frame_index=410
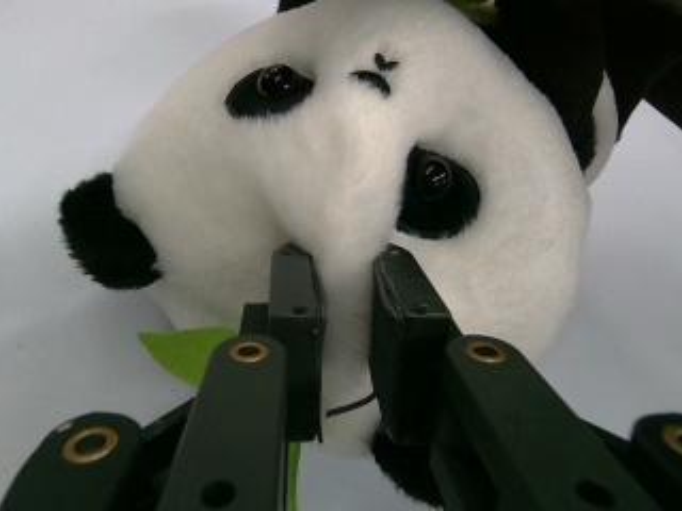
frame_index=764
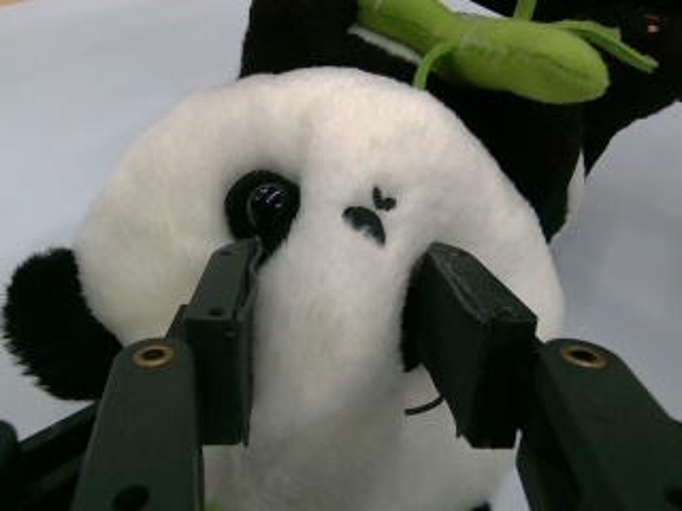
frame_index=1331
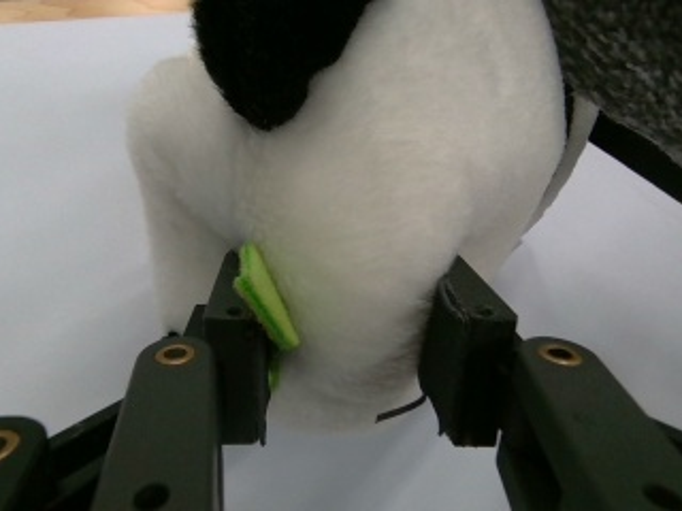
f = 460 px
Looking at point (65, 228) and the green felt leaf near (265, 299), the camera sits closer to the green felt leaf near (265, 299).
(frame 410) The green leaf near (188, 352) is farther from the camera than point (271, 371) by 0.078 meters.
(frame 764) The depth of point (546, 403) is 0.067 meters.
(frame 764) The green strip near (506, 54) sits 0.131 meters from the camera.
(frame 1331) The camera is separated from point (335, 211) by 0.101 meters.
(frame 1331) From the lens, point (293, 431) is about 0.172 meters away.
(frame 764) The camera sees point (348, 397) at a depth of 0.100 meters.
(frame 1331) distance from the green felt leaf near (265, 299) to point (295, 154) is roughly 0.036 meters
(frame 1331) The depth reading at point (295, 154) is 0.101 meters.
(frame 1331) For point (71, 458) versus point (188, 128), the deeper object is point (188, 128).
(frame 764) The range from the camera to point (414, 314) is 0.101 meters.
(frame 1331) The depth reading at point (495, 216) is 0.110 meters.
